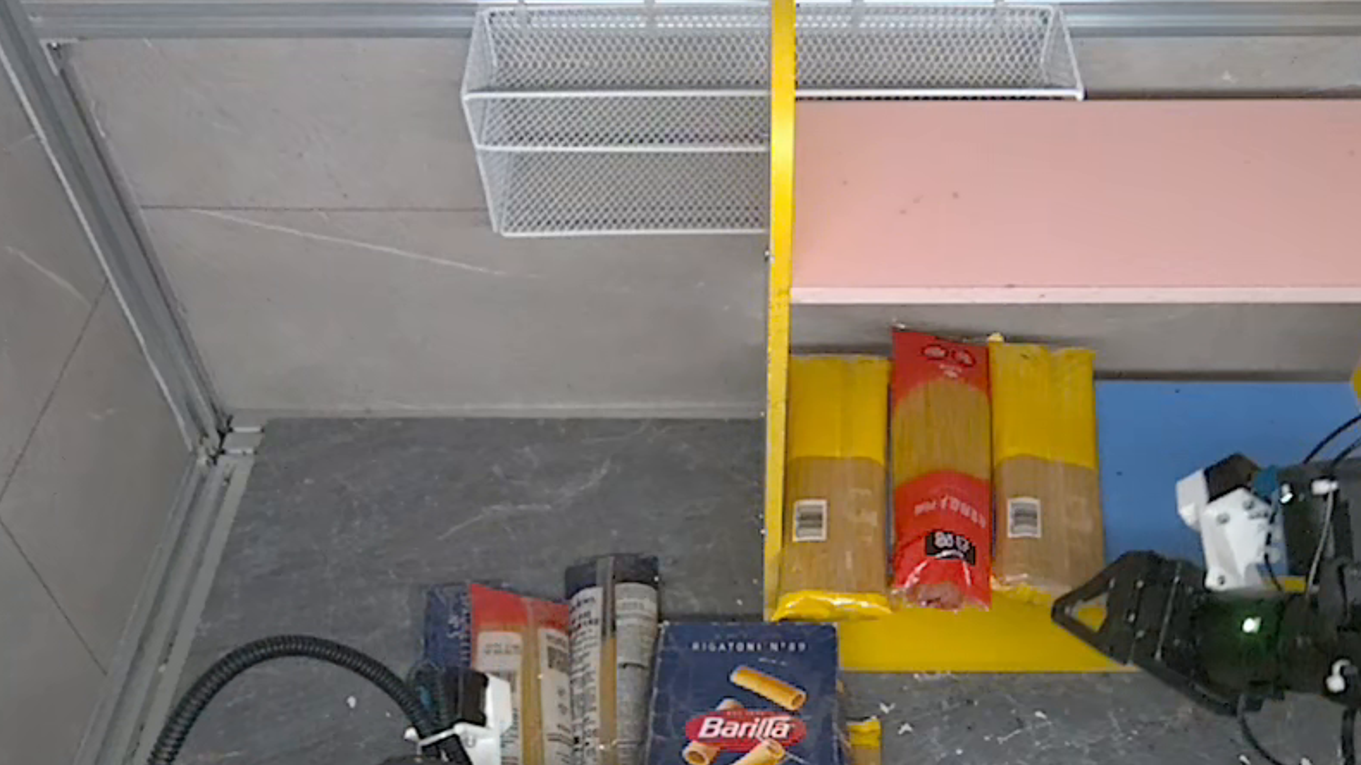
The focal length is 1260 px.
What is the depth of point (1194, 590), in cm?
73.1
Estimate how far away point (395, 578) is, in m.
1.110
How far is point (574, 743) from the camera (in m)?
0.969
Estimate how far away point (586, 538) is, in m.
1.146
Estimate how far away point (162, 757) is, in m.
0.516
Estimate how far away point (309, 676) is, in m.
1.050
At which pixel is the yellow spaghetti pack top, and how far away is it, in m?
(836, 412), 1.000 m
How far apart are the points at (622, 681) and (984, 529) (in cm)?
31.1
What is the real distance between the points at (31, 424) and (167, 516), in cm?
24.6
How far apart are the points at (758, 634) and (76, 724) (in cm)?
59.0
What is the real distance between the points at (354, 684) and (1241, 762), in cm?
71.0
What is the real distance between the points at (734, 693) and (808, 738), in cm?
7.0
